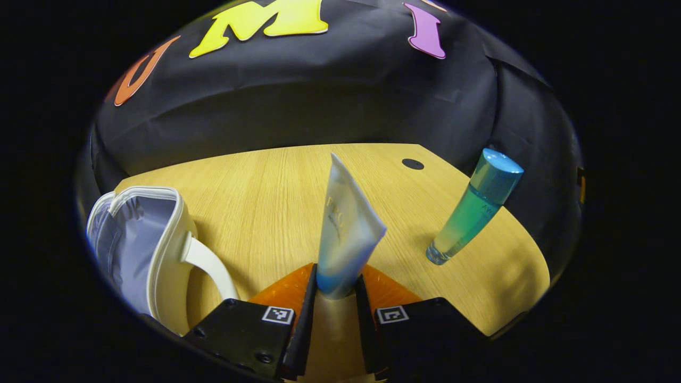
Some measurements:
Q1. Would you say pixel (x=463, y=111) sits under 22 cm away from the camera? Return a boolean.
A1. False

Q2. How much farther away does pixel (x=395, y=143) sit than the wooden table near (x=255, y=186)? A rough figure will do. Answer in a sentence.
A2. Measured from the camera, pixel (x=395, y=143) sits behind the wooden table near (x=255, y=186) by 20 cm.

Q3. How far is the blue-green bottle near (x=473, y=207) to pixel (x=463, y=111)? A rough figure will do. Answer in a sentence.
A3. The segment joining the blue-green bottle near (x=473, y=207) and pixel (x=463, y=111) has a length of 55 cm.

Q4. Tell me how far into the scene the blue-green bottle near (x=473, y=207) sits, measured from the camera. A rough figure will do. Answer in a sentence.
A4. Relative to the camera, the blue-green bottle near (x=473, y=207) sits at a depth of 10 cm.

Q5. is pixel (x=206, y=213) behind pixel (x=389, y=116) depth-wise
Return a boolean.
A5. False

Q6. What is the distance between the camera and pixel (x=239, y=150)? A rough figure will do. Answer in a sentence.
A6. By my estimate, pixel (x=239, y=150) is 33 cm from the camera.

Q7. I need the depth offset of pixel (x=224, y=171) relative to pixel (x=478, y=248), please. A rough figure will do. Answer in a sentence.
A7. Behind pixel (x=478, y=248), at a greater camera distance, sits pixel (x=224, y=171), by 12 cm.

